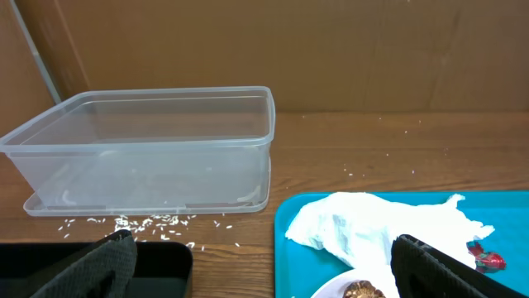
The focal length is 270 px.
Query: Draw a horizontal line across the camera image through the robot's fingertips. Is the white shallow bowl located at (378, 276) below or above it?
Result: below
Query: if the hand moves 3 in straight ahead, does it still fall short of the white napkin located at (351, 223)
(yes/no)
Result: yes
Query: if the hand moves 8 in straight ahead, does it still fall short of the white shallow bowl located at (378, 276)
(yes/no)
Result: no
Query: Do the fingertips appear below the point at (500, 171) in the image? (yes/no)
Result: yes
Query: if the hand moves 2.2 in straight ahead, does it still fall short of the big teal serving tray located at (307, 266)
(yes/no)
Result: yes
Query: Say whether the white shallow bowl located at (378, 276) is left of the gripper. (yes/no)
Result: no
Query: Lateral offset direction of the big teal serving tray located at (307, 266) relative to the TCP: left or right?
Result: right
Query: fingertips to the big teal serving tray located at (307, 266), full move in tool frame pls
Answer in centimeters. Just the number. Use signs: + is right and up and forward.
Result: [4.3, -15.1, 11.9]
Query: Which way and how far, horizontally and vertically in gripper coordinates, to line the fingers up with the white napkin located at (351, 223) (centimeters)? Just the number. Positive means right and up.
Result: [8.5, -10.9]
